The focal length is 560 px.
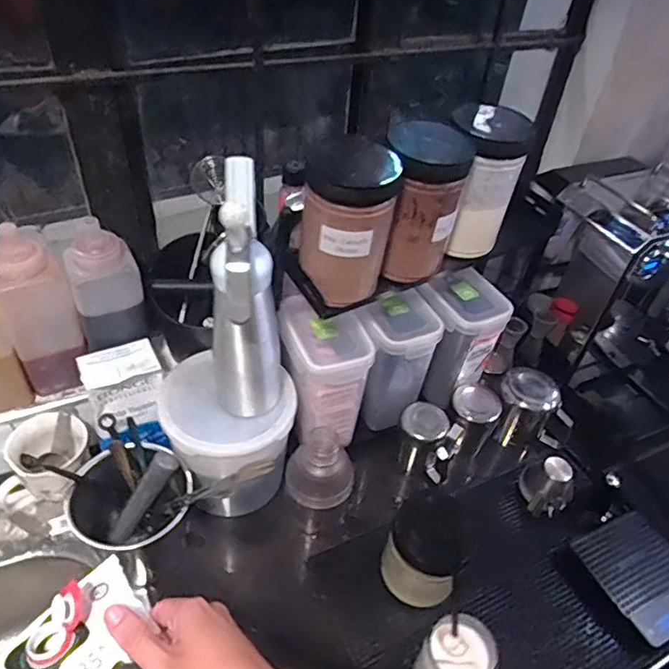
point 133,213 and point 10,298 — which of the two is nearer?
point 10,298

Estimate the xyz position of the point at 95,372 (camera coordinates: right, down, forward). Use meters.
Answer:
(-0.297, 0.047, 0.697)

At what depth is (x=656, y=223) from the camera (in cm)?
78.2

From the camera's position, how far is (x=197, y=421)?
26.61 inches

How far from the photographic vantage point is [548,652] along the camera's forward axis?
70.7 centimetres

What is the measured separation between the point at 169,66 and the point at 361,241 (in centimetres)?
30.6

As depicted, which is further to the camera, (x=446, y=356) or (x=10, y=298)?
(x=446, y=356)

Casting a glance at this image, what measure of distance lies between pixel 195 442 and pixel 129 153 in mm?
356

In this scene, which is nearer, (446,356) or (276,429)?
(276,429)

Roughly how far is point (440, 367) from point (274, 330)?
31.9 centimetres

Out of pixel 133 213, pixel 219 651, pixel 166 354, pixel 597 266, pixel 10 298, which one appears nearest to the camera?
pixel 219 651

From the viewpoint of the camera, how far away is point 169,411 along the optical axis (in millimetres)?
682

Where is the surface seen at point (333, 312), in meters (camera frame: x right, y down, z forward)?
(-0.002, -0.026, 0.667)

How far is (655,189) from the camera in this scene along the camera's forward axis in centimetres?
93.2

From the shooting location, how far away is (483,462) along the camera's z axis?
2.920ft

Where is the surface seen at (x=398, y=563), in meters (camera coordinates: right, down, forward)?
(0.075, 0.268, 0.660)

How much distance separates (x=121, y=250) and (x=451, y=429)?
1.707 ft

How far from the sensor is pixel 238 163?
1.800 ft

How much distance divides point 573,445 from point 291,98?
2.232 ft

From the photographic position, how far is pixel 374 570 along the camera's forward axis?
2.429 ft

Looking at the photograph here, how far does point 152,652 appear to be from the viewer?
0.409 m

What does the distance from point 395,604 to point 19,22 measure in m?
0.781

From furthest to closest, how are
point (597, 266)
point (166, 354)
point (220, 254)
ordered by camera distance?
1. point (597, 266)
2. point (166, 354)
3. point (220, 254)
